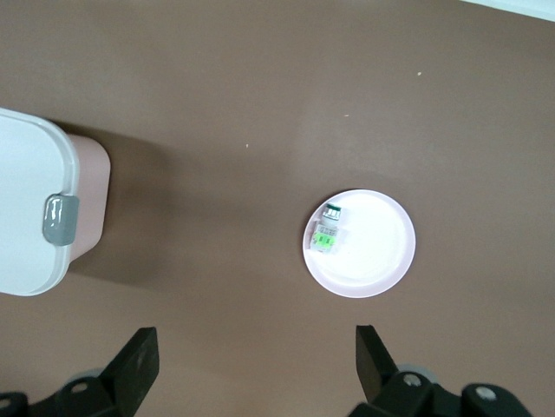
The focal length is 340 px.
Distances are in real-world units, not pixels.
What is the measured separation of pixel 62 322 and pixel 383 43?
740 mm

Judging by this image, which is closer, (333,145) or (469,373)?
(333,145)

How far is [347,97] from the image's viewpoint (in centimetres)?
53.5

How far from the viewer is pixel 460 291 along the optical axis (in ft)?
1.91

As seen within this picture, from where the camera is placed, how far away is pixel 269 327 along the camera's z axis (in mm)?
604

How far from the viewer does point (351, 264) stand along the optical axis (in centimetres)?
57.6

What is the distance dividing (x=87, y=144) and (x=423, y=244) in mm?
559

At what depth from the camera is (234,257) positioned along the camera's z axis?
0.58m

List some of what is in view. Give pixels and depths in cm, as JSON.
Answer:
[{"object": "box", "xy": [38, 208], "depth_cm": 42.2}, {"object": "pink plate", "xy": [359, 243], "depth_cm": 57.0}]

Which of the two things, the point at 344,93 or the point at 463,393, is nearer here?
the point at 463,393

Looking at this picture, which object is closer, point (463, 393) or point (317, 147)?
point (463, 393)

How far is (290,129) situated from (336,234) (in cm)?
18.5

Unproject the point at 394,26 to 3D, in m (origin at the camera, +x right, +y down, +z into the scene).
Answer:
(0.177, -0.284, 0.515)

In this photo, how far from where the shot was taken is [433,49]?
520mm

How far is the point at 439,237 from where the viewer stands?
0.57 meters

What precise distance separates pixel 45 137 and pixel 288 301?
0.43 metres

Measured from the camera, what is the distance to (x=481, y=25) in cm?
51.2

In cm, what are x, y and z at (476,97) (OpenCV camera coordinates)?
(31.4, -17.8, 52.9)
